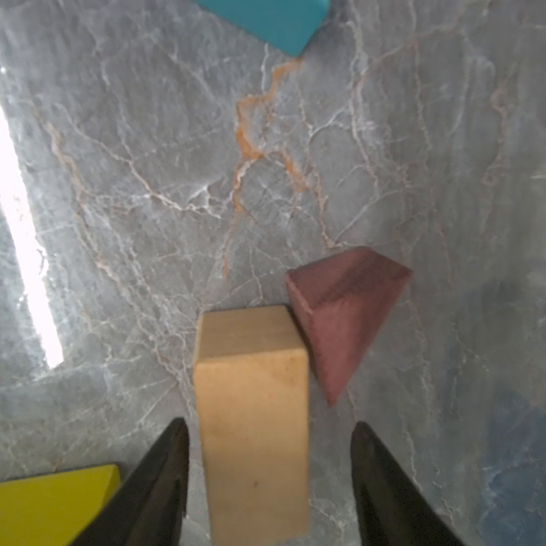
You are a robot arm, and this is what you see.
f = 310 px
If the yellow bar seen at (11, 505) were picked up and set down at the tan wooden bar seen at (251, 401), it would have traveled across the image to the right.
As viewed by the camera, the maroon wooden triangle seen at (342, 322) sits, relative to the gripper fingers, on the right.
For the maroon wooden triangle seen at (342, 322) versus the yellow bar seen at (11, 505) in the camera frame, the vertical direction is up.
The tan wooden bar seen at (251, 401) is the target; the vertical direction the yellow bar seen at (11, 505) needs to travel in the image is up.
